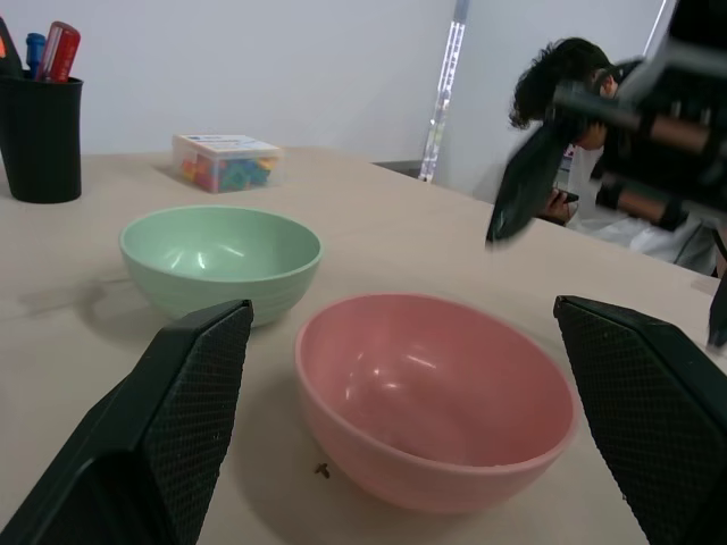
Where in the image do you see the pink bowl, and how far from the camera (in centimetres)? (437,396), 26.6 centimetres
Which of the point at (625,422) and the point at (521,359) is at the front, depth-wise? The point at (625,422)
